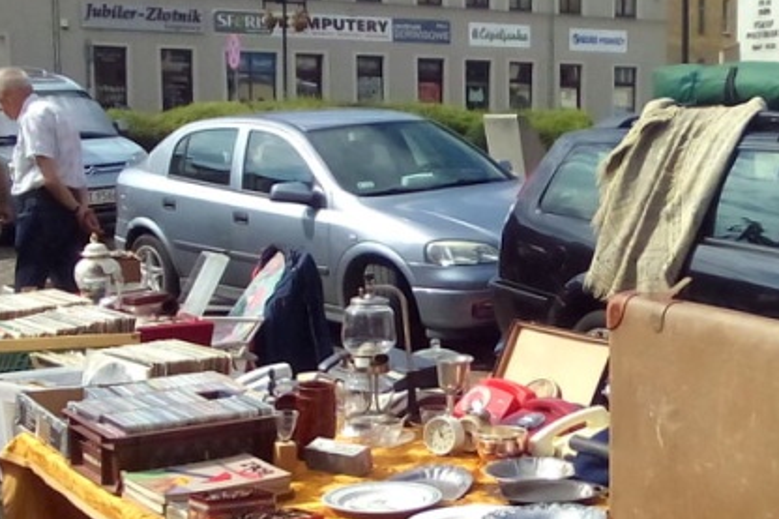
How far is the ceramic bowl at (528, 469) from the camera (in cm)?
309.2
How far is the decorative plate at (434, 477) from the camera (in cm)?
307.9
